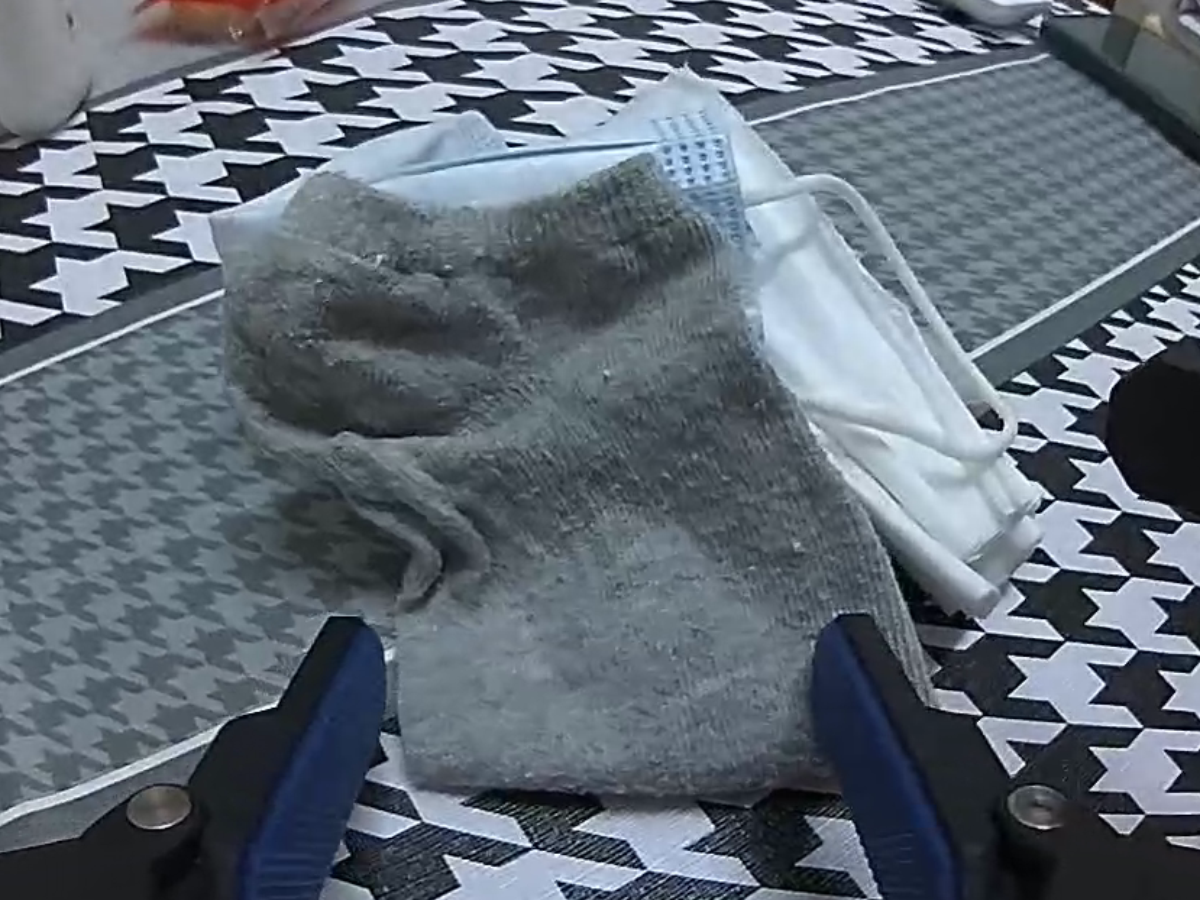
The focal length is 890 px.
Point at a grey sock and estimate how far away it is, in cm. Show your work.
Location: (544, 394)
Endpoints: (431, 211), (710, 793)
Apparent span = √((710 − 431)² + (793 − 211)²) = 645 px
Real span ≈ 9.2 cm
Distance = focal length × real span ÷ apparent span = 890 × 9.2 ÷ 645 = 12.7 cm
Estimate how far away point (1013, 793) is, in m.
0.07
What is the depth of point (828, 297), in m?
0.16
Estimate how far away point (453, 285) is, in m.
0.13
